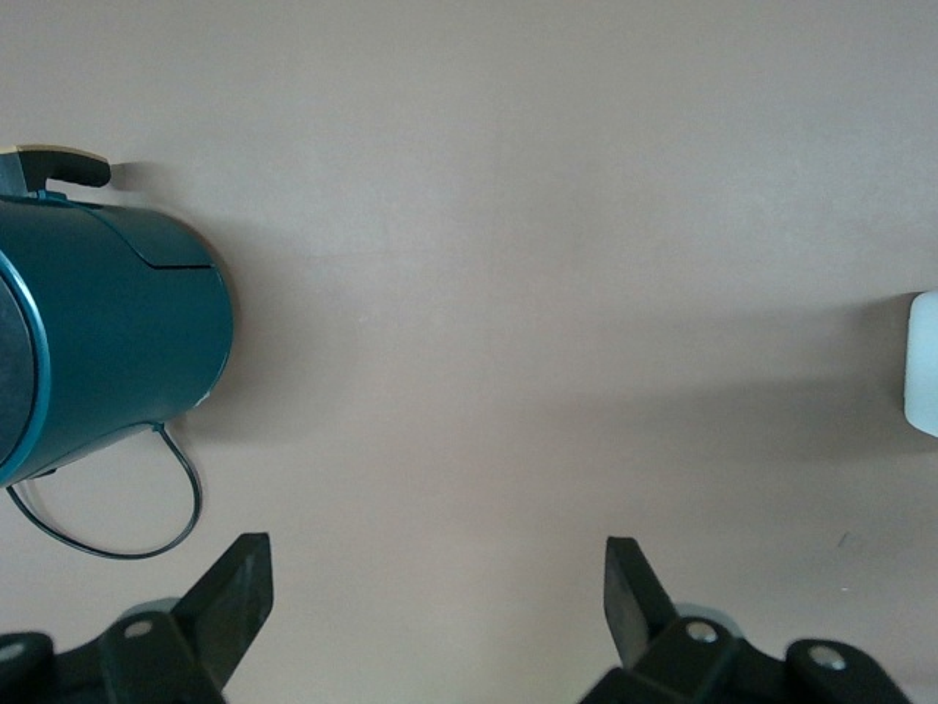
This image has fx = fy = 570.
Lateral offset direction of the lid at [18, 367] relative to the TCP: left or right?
Left
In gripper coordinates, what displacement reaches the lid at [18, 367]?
28.2 cm left, 3.9 cm up, 20.1 cm forward
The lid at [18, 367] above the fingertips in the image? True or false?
True
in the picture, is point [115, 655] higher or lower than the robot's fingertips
Lower
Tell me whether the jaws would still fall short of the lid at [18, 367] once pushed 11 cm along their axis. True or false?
True
